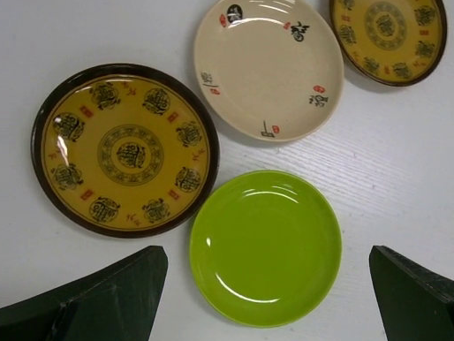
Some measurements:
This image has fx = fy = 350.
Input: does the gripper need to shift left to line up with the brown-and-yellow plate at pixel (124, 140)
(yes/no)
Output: yes
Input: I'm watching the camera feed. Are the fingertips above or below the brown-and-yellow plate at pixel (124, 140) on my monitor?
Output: below
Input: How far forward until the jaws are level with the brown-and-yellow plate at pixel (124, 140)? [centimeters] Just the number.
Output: 16.1
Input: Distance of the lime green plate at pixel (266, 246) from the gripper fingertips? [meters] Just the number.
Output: 0.192
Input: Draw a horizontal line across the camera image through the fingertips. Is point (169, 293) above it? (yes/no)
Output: no
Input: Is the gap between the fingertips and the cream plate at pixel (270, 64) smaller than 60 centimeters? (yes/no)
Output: yes
